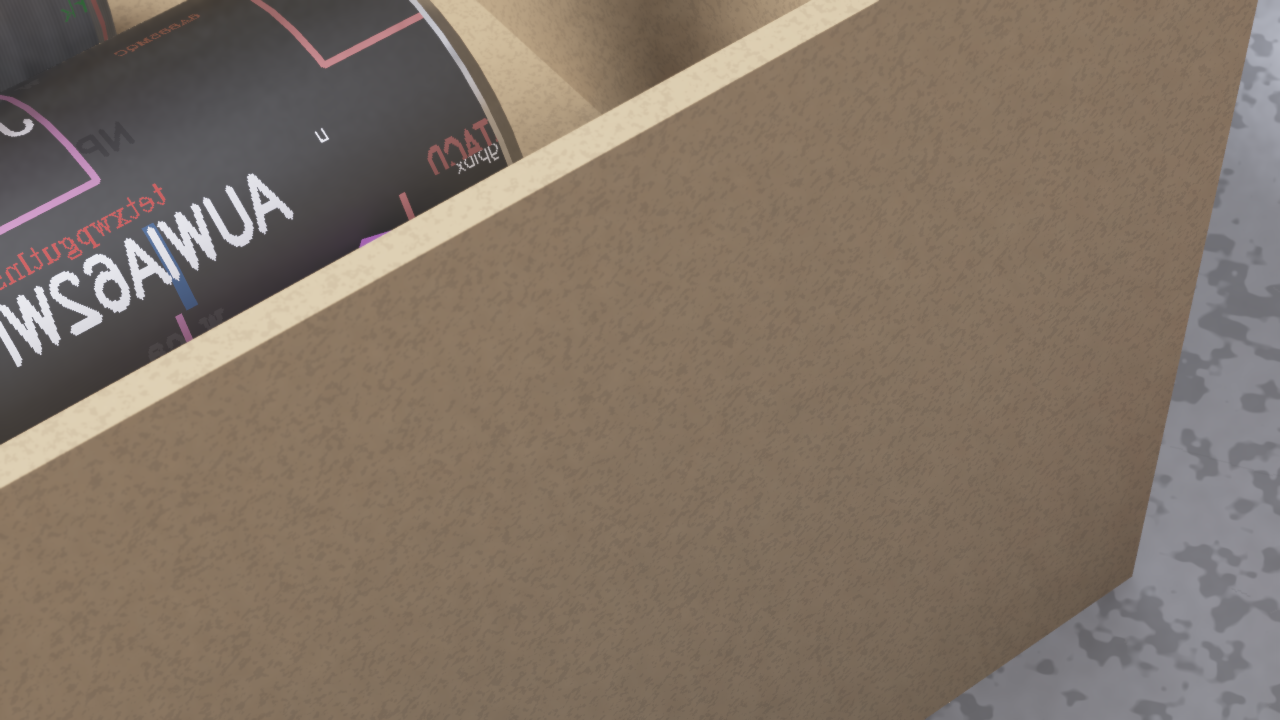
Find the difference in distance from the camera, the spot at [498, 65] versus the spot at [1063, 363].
14.2 centimeters.

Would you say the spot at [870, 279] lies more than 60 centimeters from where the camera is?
No.

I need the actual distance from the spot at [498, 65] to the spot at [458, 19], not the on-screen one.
1.5 centimeters.

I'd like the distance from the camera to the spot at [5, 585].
31.4 centimeters.

